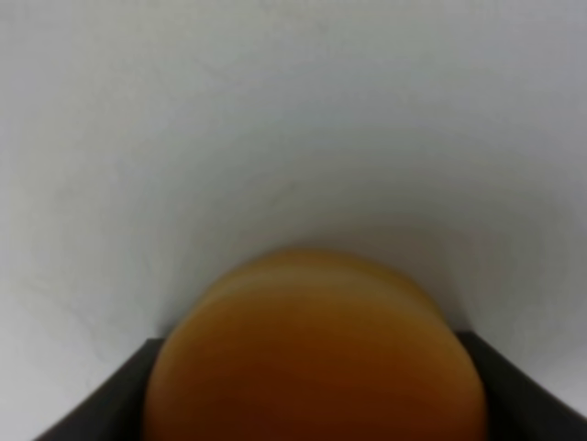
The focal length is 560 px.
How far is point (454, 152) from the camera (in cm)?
10.8
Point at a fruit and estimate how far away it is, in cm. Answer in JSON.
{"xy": [312, 368], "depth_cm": 8.8}
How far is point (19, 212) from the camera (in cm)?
11.3
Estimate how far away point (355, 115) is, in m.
0.106
